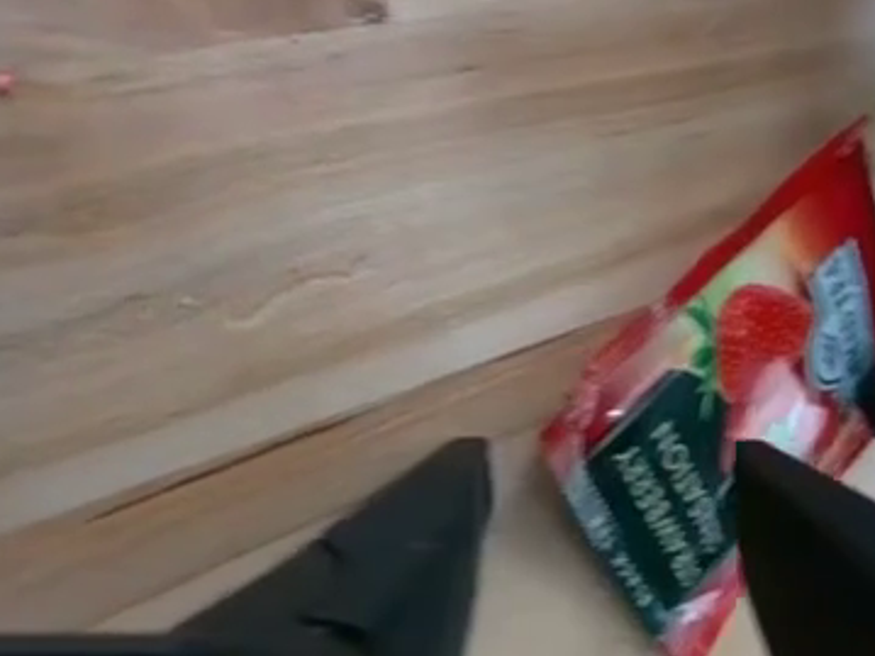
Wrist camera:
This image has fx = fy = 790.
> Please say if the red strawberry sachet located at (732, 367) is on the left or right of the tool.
For the red strawberry sachet located at (732, 367), it's right.
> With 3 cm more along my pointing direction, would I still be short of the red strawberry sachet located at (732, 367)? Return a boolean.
False
